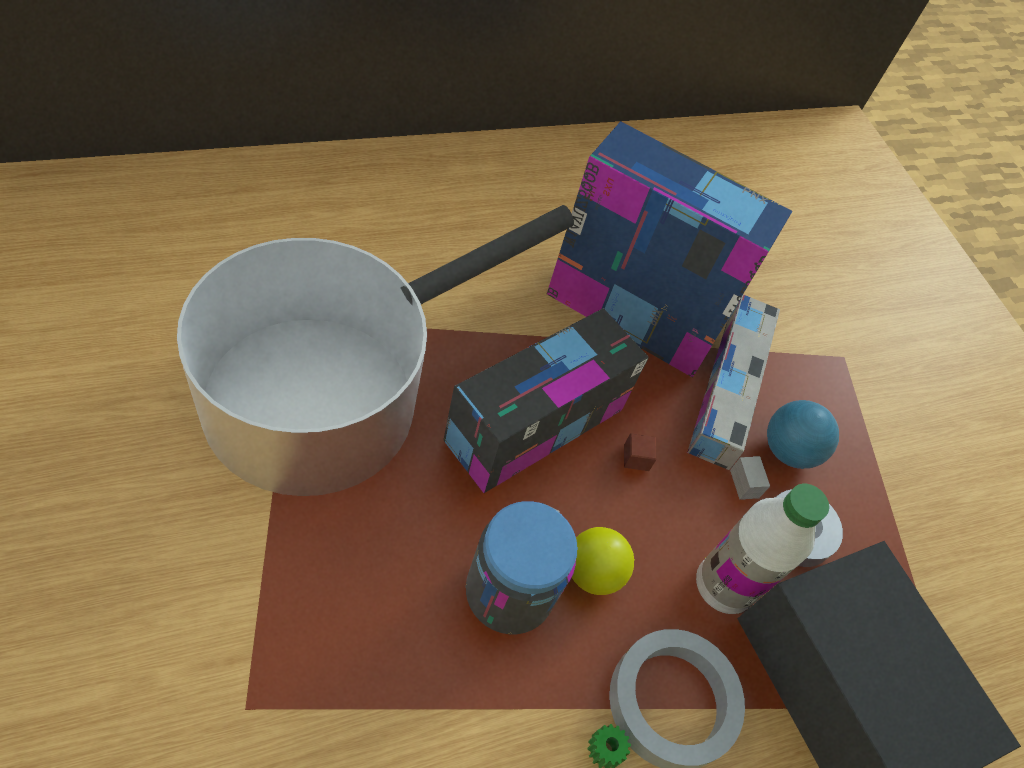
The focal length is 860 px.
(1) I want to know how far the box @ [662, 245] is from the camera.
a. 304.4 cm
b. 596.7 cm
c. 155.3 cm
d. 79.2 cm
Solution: d
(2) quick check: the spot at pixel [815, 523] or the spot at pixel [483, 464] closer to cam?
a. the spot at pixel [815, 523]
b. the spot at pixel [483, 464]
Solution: a
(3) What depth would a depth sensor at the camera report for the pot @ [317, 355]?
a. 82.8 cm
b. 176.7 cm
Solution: a
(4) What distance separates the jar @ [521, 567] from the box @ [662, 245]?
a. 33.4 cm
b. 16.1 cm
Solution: a
